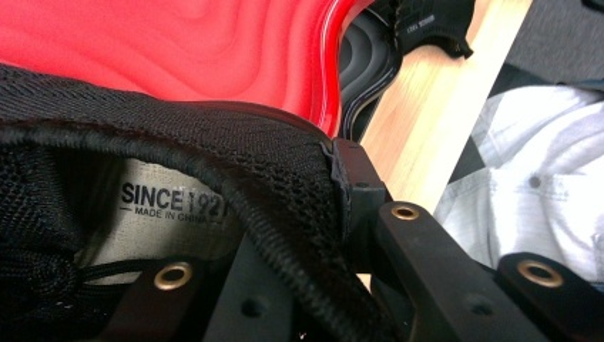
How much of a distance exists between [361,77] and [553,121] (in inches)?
12.18

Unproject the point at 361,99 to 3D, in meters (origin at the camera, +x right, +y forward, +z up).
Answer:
(0.080, 0.419, 0.098)

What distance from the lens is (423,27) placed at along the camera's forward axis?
47.5 centimetres

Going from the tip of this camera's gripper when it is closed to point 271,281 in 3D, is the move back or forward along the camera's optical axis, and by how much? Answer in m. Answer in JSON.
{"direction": "back", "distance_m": 0.046}

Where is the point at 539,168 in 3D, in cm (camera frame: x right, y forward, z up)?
(34.2, 44.2, 0.3)

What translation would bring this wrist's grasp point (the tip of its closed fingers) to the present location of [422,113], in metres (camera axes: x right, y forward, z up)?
(0.192, 0.397, 0.090)

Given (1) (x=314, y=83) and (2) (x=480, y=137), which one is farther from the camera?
(2) (x=480, y=137)

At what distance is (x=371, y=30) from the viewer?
423mm

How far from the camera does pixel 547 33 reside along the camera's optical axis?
107.2 cm

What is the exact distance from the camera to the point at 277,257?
0.214 feet

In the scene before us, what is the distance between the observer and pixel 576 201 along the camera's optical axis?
0.389m

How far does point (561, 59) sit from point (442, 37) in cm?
90.4

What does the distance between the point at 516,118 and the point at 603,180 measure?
0.592ft

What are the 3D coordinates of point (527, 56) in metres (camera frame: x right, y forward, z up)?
(0.794, 1.079, 0.405)

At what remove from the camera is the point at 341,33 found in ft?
0.746

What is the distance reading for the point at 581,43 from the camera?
104.8 centimetres

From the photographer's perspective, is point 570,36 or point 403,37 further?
point 570,36

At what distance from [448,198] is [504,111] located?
180mm

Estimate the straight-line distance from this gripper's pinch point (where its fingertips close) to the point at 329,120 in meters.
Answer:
0.104

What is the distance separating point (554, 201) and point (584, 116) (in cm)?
15.1

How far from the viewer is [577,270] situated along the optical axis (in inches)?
15.29

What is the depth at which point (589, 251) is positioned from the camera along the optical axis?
380mm

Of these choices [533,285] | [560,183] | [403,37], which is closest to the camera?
[533,285]

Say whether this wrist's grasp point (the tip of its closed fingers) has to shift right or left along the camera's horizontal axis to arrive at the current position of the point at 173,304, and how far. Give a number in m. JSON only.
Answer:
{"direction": "left", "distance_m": 0.029}

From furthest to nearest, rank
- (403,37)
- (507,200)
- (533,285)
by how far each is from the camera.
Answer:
(403,37), (507,200), (533,285)

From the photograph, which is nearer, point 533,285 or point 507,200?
point 533,285

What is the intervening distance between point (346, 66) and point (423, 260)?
397 millimetres
